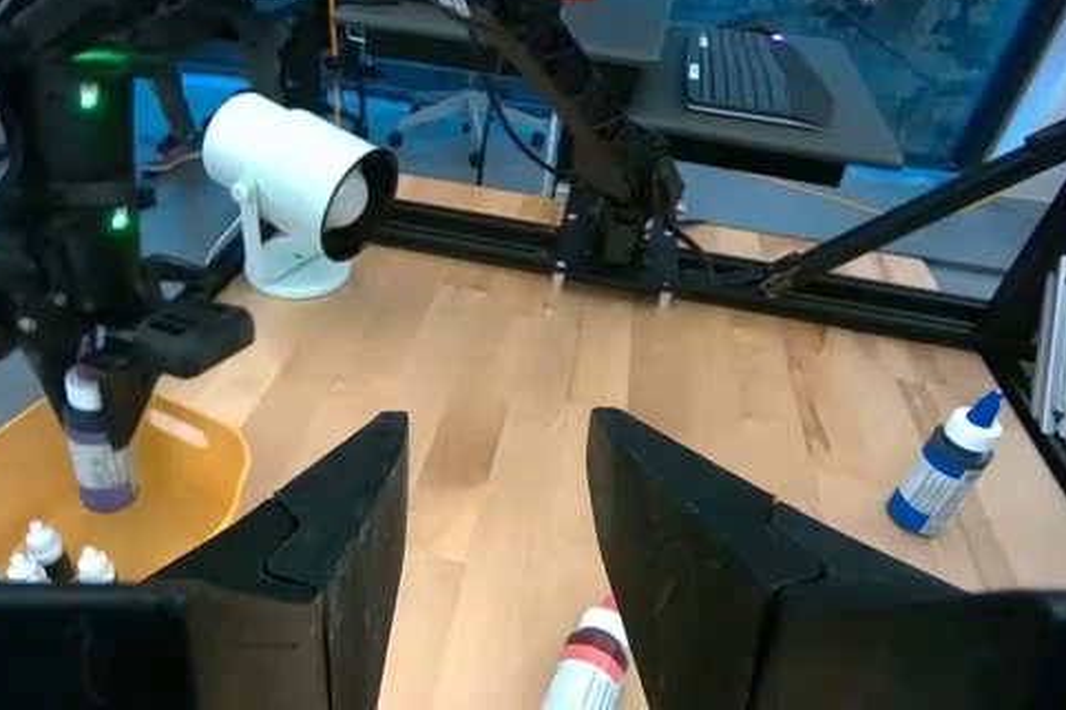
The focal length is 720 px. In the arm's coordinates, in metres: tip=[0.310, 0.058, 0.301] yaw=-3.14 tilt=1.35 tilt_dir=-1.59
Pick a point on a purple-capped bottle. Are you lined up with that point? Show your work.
Purple-capped bottle: pixel (107, 476)
Going straight down, the gripper lands: below the picture
Offset right in the picture: about -0.185 m
Offset up in the picture: about 0.213 m
Picture right, in the arm's axes = (cos(yaw), sin(yaw)) = (cos(-3.14), sin(-3.14)) = (-1.000, -0.002)
Picture up, in the arm's axes = (-sin(yaw), cos(yaw)) = (0.002, -1.000)
Move = offset right * picture right + offset up * picture up = -0.185 * (-1.000, -0.002) + 0.213 * (0.002, -1.000) = (0.185, -0.213) m
New position = tip + move = (0.310, 0.058) + (0.185, -0.213) = (0.495, -0.155) m
Distance to move = sqrt(0.185^2 + (-0.213)^2) = 0.282 m
Lined up (within 0.02 m)? 0.282 >= 0.02, so no
